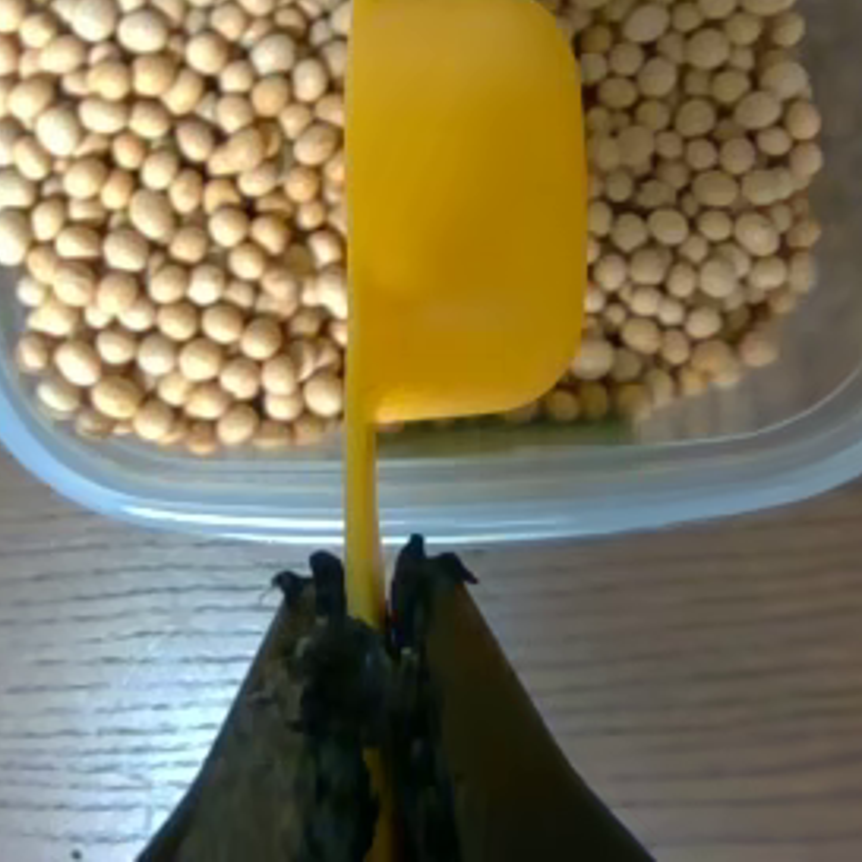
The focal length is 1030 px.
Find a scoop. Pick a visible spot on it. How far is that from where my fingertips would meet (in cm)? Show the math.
Where the fingertips would meet: at (341, 663), depth ≈ 9.5 cm
Scoop: at (462, 71), depth ≈ 13.5 cm
Forward = object depth - fingertip depth = 13.5 - 9.5 = 4.0 cm
Right of the fingertips ≈ 1.6 cm
Down from the fingertips ≈ -6.3 cm
Straight-line distance = √(forward² + right² + down²) = √(4.0² + 1.6² + (-6.3)²) = 7.6 cm
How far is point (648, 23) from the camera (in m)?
0.180
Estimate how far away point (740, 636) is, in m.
0.222
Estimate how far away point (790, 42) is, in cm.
18.0
